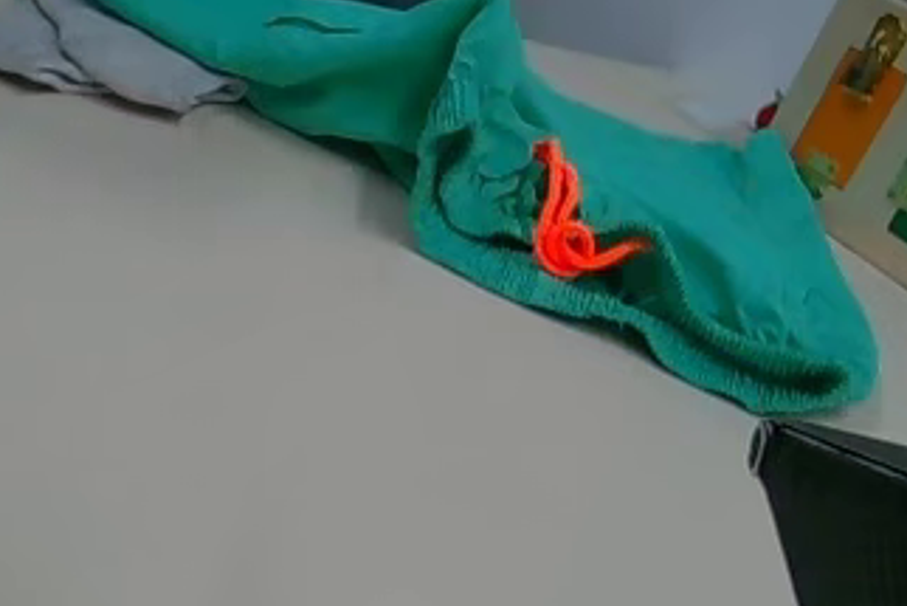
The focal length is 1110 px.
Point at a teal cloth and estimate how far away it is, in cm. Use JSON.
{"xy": [742, 303], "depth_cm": 43.2}
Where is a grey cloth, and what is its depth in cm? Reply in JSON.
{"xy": [46, 35], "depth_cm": 49.1}
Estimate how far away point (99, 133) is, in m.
0.449
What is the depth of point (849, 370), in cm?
42.2
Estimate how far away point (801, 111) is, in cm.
68.5
